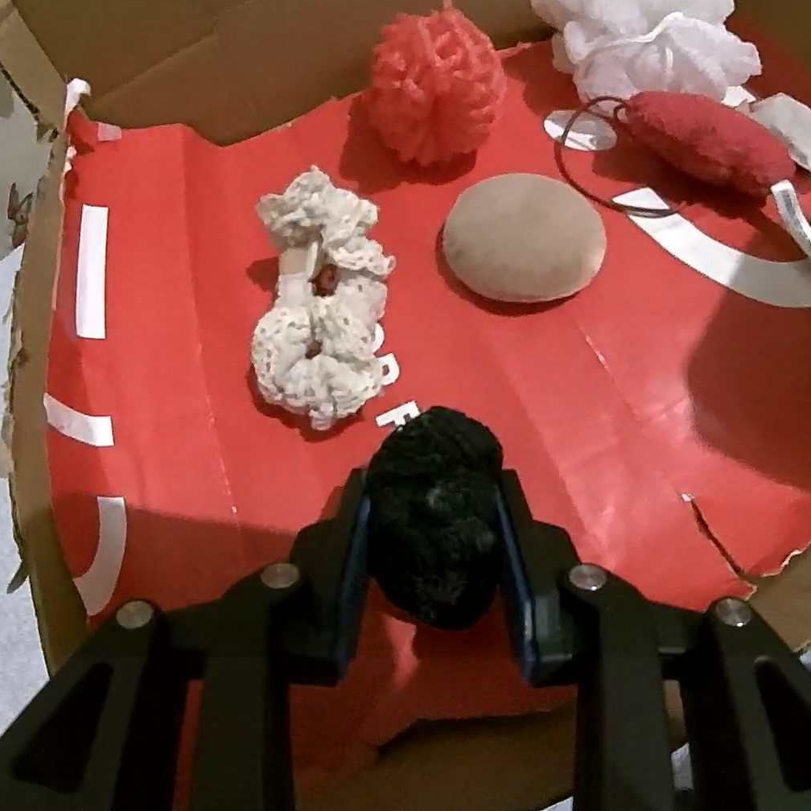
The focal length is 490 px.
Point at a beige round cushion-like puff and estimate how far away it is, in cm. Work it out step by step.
Pixel: (525, 249)
Edges: (441, 238), (606, 238)
Size in pixels = 606 - 441 = 165 px
True size ≈ 5.4 cm
Distance = focal length * true size / size in pixels = 490 * 5.4 / 165 = 16.0 cm
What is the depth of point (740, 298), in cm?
14.6
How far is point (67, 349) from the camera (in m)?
0.11
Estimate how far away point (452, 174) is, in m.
0.18
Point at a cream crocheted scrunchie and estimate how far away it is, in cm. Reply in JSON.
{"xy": [323, 301], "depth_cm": 13.0}
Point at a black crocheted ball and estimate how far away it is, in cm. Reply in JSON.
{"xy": [435, 518], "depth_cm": 9.4}
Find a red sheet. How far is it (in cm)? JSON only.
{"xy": [592, 413], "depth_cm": 13.6}
